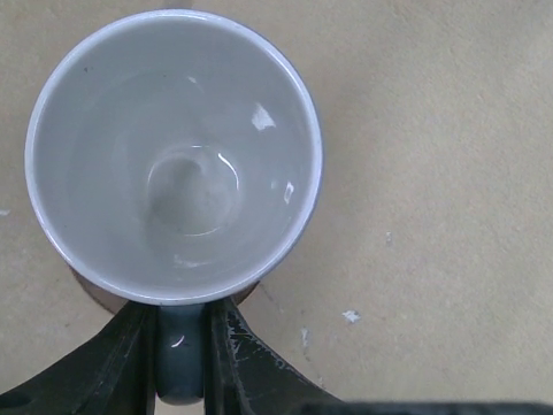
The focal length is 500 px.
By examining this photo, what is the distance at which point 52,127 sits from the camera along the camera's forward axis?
11.1 centimetres

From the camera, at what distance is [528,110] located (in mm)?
236

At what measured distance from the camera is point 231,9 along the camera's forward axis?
0.721ft

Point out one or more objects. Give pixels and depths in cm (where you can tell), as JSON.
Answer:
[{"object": "dark brown coaster", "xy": [100, 291]}, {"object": "small grey-blue cup", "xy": [175, 159], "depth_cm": 15.0}]

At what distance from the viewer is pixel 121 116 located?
0.130m

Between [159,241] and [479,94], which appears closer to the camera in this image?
[159,241]

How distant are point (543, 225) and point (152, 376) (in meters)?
0.191

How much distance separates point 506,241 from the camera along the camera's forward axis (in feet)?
0.750

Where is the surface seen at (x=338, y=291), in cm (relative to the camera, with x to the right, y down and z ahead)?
(2.6, 3.6, 21.5)

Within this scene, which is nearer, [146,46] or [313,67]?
[146,46]

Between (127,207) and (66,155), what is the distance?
2.8cm

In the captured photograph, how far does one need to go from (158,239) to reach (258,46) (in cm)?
6.6

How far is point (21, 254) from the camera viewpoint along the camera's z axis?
196mm

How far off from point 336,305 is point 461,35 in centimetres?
13.3

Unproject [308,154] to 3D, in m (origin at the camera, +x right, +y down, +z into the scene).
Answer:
(0.007, -0.012, 0.115)

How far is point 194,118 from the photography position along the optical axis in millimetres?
142

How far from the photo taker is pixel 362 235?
0.219m

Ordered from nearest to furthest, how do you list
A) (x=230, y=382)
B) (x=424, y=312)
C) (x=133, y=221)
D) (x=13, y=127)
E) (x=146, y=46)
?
1. (x=230, y=382)
2. (x=146, y=46)
3. (x=133, y=221)
4. (x=13, y=127)
5. (x=424, y=312)
